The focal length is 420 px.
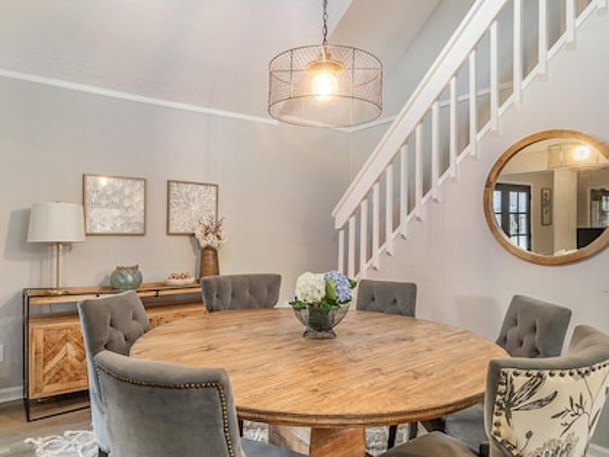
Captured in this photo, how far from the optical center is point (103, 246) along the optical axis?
361 cm

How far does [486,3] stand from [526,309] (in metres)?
1.95

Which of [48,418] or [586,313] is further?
[48,418]

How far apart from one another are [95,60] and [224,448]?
345 cm

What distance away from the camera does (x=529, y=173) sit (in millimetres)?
2705

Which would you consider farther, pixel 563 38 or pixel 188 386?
pixel 563 38

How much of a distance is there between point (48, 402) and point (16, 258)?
1.14 meters

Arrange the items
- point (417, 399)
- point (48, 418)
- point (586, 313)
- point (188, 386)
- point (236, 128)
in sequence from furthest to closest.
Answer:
point (236, 128)
point (48, 418)
point (586, 313)
point (417, 399)
point (188, 386)

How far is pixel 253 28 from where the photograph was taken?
3.77 metres

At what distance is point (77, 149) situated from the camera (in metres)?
3.50

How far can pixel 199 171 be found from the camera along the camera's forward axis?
13.7 ft

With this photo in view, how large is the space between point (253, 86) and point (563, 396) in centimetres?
390

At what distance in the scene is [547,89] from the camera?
2.60 meters

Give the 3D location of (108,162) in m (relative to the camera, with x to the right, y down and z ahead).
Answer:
(-1.71, -0.57, 3.64)

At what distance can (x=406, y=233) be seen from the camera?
3.30 metres

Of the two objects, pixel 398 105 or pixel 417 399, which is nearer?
pixel 417 399

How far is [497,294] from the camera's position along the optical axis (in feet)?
9.22

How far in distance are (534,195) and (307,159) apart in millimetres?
2776

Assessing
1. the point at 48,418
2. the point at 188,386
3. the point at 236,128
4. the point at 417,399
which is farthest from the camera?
the point at 236,128

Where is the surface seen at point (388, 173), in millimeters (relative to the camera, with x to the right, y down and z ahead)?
(647, -419, 3279)

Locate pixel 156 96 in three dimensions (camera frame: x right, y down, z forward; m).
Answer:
(-1.38, -1.22, 3.90)

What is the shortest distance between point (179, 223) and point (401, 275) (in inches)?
83.5

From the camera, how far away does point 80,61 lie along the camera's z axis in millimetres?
3412
